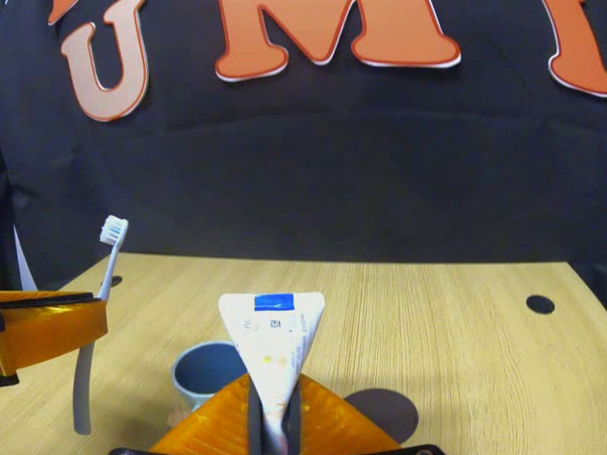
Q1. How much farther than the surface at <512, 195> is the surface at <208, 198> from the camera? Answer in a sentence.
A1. The surface at <208, 198> sits 11.6 cm further back.

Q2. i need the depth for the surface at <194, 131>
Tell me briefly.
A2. 50.7 cm.

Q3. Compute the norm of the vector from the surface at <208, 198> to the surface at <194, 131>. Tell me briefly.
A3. Estimated: 15.3 cm.

